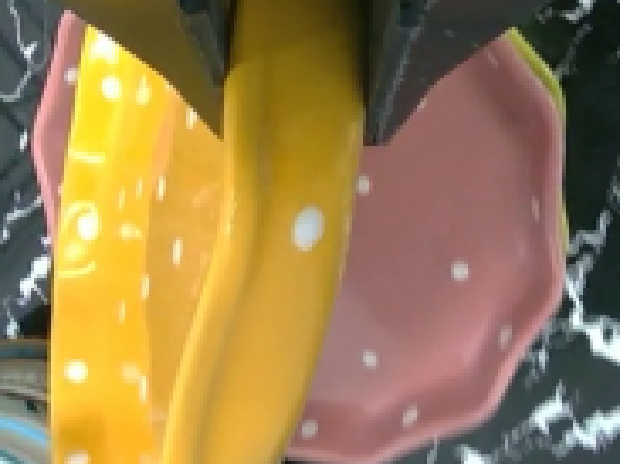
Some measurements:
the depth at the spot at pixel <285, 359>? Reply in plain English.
Looks like 4.7 inches.
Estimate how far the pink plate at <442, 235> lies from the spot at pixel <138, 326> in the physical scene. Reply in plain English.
4.1 inches
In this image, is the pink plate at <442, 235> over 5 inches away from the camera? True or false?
true
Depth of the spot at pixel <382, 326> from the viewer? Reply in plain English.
Approximately 11.1 inches.
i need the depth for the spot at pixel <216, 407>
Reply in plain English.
Close to 4.6 inches.
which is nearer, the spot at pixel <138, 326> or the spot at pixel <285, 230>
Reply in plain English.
Closer: the spot at pixel <285, 230>
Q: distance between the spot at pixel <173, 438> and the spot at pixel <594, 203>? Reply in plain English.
Around 7.7 inches.
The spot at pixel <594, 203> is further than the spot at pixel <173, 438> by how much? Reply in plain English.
Roughly 6.0 inches farther from the camera.
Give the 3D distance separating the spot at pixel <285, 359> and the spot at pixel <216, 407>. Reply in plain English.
Just about 0.5 inches.
